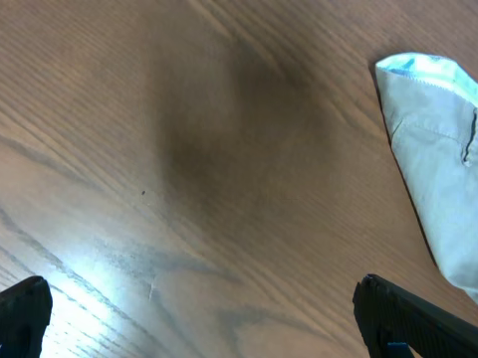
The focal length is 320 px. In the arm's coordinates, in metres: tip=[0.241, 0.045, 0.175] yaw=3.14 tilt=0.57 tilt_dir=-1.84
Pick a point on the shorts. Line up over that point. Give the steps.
Shorts: at (460, 189)
Going straight down, the gripper lands at: (166, 238)
Gap right in the picture ~ 0.295 m
Gap up in the picture ~ 0.048 m
Picture right, in the arm's axes = (cos(yaw), sin(yaw)) = (cos(3.14), sin(3.14)) = (-1.000, 0.002)
Picture up, in the arm's axes = (-sin(yaw), cos(yaw)) = (-0.002, -1.000)
Move = gap right * picture right + gap up * picture up = 0.295 * (-1.000, 0.002) + 0.048 * (-0.002, -1.000) = (-0.295, -0.047) m
New position = tip + move = (0.241, 0.045) + (-0.295, -0.047) = (-0.054, -0.002) m
Distance to move = sqrt((-0.295)**2 + (-0.047)**2) = 0.299 m
Lined up before the move (within 0.02 m)? 0.299 >= 0.02, so no
